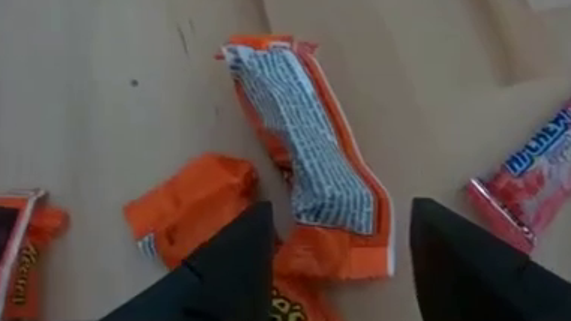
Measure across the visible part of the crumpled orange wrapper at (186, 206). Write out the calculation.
Actual size ≈ 3.9 cm
Edges: (142, 242), (245, 159)
Apparent size = sqrt((245 - 142)^2 + (242 - 159)^2) = 132 px
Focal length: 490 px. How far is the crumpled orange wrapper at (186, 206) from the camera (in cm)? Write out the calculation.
Distance = focal length * actual size / apparent size = 490 * 3.9 / 132 = 14.5 cm
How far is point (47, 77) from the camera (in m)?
0.170
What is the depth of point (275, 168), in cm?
15.3
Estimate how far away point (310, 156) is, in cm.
13.0
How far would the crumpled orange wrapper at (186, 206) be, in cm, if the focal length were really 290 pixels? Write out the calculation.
Distance = focal length * actual size / apparent size = 290 * 3.9 / 132 = 8.6 cm
